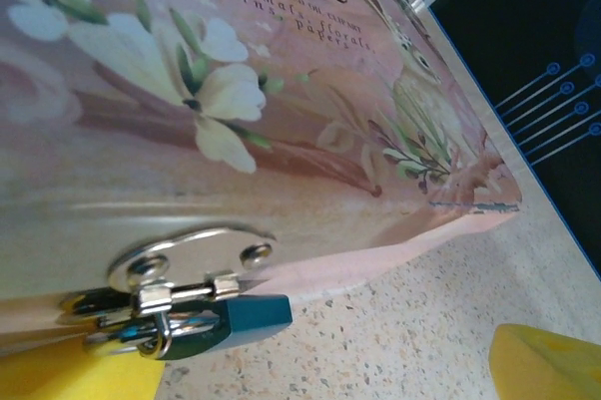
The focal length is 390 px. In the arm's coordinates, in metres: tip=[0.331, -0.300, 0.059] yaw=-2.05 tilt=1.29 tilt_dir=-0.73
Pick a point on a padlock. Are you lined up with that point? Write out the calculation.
Padlock: pixel (215, 323)
Going straight down, the gripper lands at: (223, 387)
Offset right in the image ≈ -0.028 m
Offset up in the image ≈ -0.004 m
Image right, in the arm's axes = (cos(yaw), sin(yaw)) = (cos(-2.05), sin(-2.05)) = (-0.461, -0.887)
Image up, in the arm's axes = (-sin(yaw), cos(yaw)) = (0.887, -0.461)
Move = offset right * image right + offset up * image up = -0.028 * (-0.461, -0.887) + (-0.004) * (0.887, -0.461) = (0.009, 0.027) m
New position = tip + move = (0.331, -0.300) + (0.009, 0.027) = (0.340, -0.273) m
Distance to move = sqrt(0.009^2 + 0.027^2) = 0.028 m
Lined up (within 0.02 m)? 0.028 >= 0.02, so no
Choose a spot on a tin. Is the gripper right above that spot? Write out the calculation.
Tin: pixel (300, 112)
Going straight down, the gripper lands at: (223, 387)
Offset right in the image ≈ -0.034 m (as if seen from straight overhead; perspective puts the point's pixel right of the landing spot)
Offset up in the image ≈ 0.028 m
Image right, in the arm's axes = (cos(yaw), sin(yaw)) = (cos(-2.05), sin(-2.05)) = (-0.461, -0.887)
Image up, in the arm's axes = (-sin(yaw), cos(yaw)) = (0.887, -0.461)
Move = offset right * image right + offset up * image up = -0.034 * (-0.461, -0.887) + 0.028 * (0.887, -0.461) = (0.041, 0.017) m
New position = tip + move = (0.331, -0.300) + (0.041, 0.017) = (0.372, -0.283) m
Distance to move = sqrt(0.041^2 + 0.017^2) = 0.044 m
Lined up (within 0.02 m)? 0.044 >= 0.02, so no
